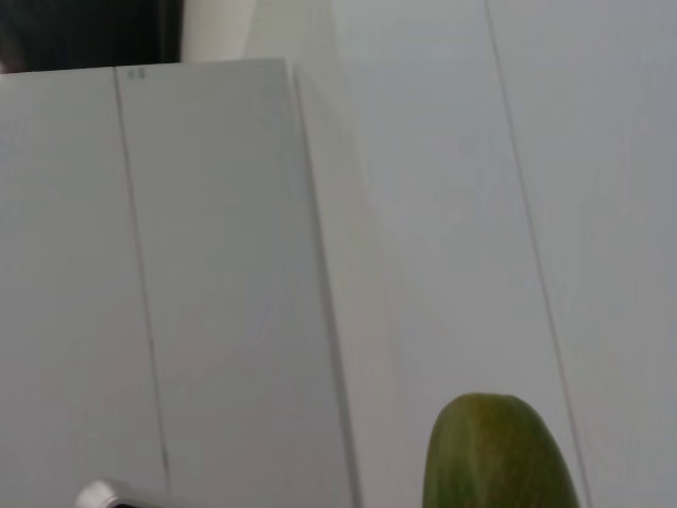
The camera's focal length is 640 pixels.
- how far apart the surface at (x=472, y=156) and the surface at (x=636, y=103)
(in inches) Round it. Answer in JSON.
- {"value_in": 8}
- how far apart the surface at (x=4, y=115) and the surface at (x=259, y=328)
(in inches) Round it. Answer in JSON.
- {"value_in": 22}
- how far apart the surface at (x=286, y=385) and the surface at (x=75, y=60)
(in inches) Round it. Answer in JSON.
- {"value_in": 78}
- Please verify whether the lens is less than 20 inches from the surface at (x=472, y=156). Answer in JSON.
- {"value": false}
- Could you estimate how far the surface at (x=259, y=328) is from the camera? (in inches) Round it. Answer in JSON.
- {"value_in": 45}
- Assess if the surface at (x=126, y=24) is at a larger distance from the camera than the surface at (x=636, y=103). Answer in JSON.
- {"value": true}
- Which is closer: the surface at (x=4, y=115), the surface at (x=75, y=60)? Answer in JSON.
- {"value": "surface at (x=4, y=115)"}
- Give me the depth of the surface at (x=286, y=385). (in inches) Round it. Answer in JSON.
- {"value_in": 44}
